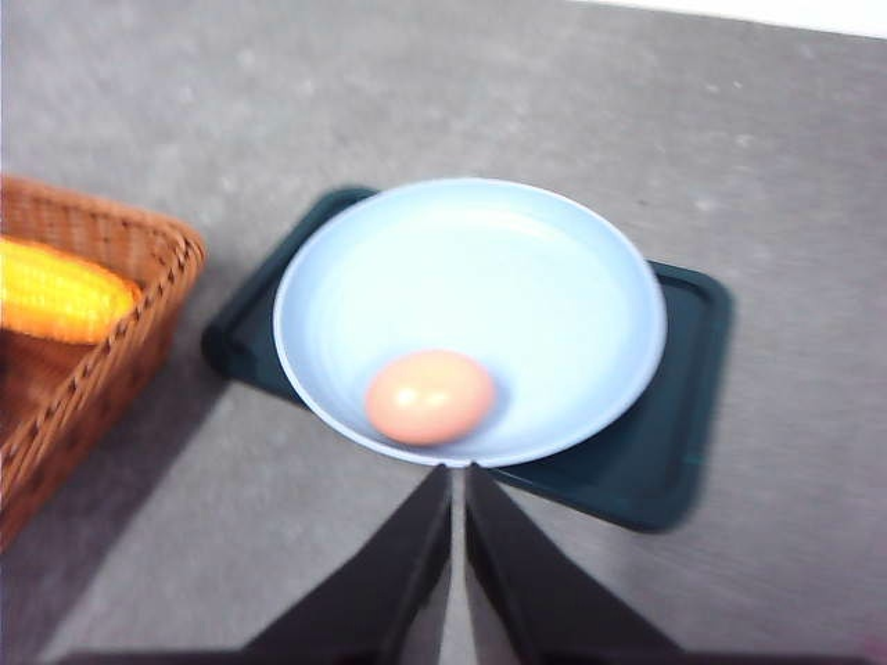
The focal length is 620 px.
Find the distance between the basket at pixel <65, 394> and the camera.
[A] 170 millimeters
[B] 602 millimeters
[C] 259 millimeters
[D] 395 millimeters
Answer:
[C]
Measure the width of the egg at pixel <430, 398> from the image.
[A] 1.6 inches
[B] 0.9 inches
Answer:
[A]
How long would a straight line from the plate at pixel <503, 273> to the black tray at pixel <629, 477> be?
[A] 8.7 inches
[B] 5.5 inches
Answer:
[B]
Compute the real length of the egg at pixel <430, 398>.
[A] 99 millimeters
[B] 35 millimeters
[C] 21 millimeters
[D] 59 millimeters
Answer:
[D]
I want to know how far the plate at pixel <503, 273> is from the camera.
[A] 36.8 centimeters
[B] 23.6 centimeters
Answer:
[A]
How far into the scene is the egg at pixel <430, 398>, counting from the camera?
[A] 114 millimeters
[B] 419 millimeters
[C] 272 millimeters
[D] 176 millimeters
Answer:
[C]
